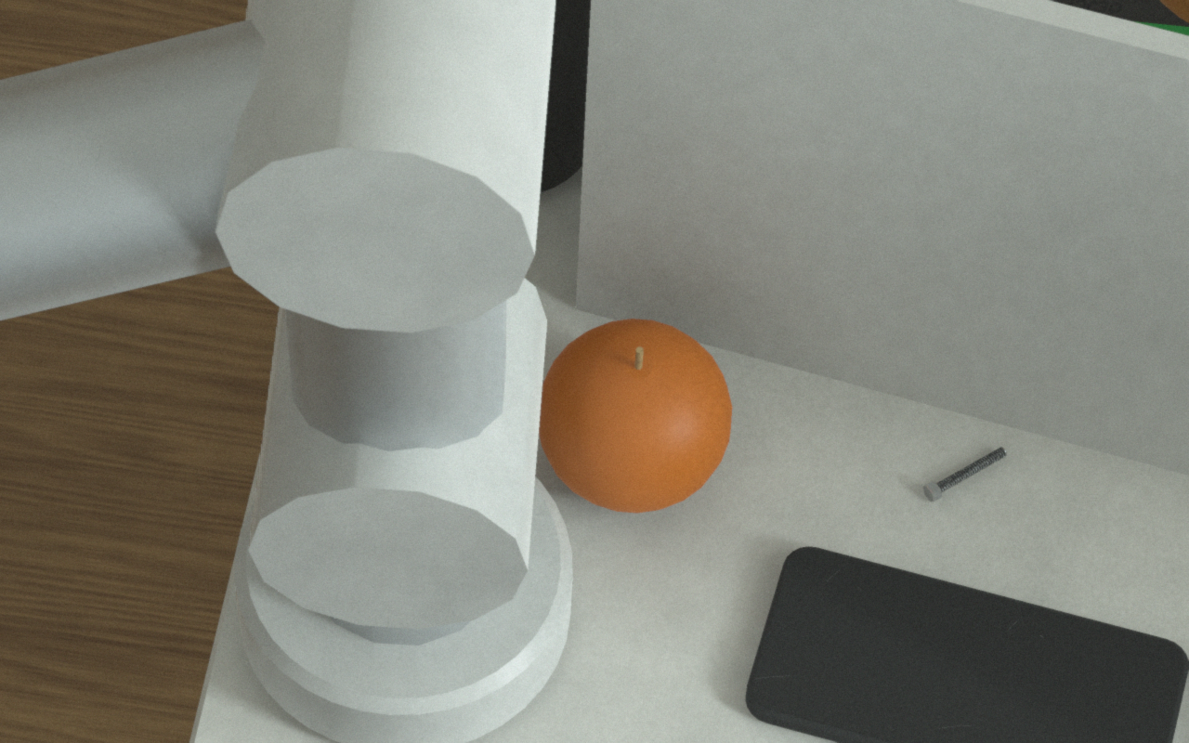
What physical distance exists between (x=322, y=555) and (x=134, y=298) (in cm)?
116.7

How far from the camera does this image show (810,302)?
1.271 meters

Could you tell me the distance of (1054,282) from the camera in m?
1.220

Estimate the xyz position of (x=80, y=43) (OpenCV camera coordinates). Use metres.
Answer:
(-0.332, -0.212, 2.381)

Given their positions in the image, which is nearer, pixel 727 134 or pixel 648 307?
pixel 727 134

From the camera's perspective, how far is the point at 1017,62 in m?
1.134

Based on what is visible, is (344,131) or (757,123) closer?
(344,131)

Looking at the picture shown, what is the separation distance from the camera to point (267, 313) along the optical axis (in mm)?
2270

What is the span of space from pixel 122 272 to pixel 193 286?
128.0 centimetres

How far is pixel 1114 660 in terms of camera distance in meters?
1.237

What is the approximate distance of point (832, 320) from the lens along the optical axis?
1276 mm

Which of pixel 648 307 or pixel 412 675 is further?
pixel 648 307

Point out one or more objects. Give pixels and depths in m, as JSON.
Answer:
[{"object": "phone", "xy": [950, 663], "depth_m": 1.235}]

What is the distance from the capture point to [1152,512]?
1.280 meters

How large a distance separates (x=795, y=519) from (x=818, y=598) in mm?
37

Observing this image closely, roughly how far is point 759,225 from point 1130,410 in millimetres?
145

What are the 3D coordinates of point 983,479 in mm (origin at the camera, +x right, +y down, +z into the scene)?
(136, 38, 1285)

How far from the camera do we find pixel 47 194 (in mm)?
990
